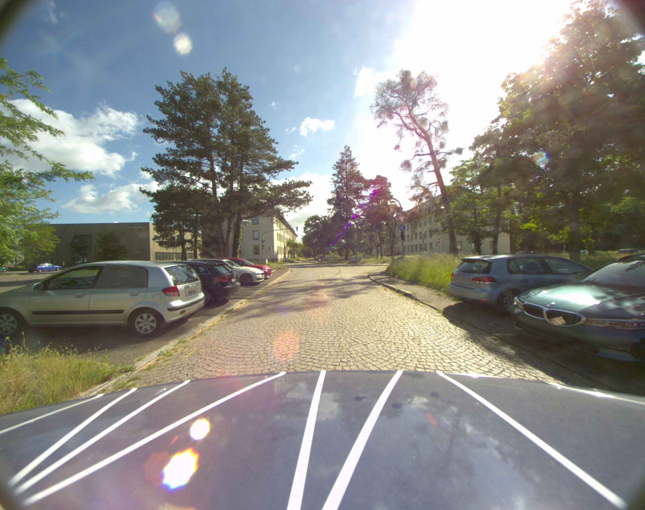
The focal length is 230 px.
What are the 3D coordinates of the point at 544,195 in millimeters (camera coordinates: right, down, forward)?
(19442, -5490, 19938)

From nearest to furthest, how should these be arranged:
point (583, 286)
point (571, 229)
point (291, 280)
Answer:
point (583, 286), point (291, 280), point (571, 229)

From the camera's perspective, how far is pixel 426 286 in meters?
9.88

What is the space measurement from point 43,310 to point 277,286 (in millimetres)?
9107

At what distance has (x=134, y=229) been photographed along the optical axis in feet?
171

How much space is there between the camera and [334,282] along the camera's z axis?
44.5ft

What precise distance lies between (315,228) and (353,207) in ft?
74.0

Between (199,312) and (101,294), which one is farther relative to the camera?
(199,312)

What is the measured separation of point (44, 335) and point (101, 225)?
65.4 m

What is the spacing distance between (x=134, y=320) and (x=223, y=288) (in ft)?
9.55

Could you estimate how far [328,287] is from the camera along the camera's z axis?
11497 millimetres

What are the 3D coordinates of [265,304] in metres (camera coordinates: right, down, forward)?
(-2.08, 1.69, 8.11)

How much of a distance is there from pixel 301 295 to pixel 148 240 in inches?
2302

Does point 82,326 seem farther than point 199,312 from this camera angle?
No

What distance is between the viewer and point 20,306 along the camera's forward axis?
4192 millimetres

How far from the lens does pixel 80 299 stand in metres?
4.31

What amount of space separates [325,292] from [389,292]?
2844 millimetres

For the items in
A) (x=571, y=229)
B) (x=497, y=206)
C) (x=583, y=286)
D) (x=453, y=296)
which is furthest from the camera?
(x=497, y=206)

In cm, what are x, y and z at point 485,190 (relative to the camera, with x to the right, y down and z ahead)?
(1839, -759, 2576)

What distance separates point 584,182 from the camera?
726 centimetres

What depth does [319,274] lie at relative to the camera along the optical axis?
64.3 ft

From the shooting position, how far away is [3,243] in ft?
13.6

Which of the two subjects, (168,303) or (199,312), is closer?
(168,303)
